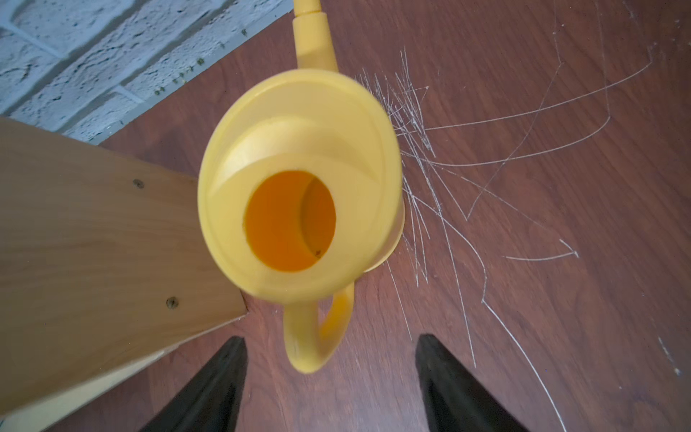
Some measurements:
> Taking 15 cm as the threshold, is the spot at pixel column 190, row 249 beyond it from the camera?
Yep.
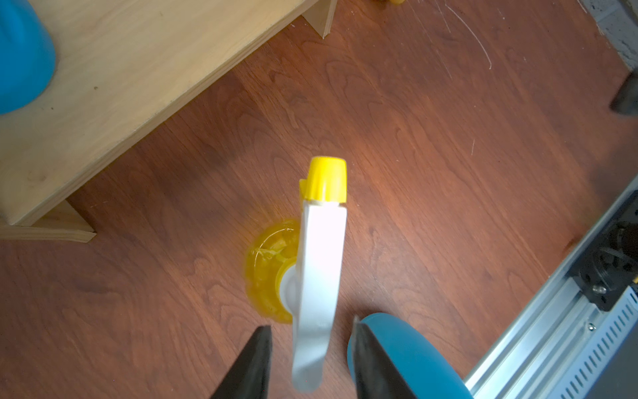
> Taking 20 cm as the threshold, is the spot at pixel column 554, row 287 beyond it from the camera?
Yep.
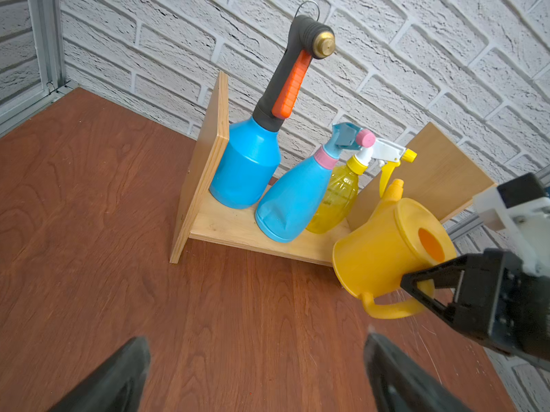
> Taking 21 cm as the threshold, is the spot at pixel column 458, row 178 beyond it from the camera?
Yep.
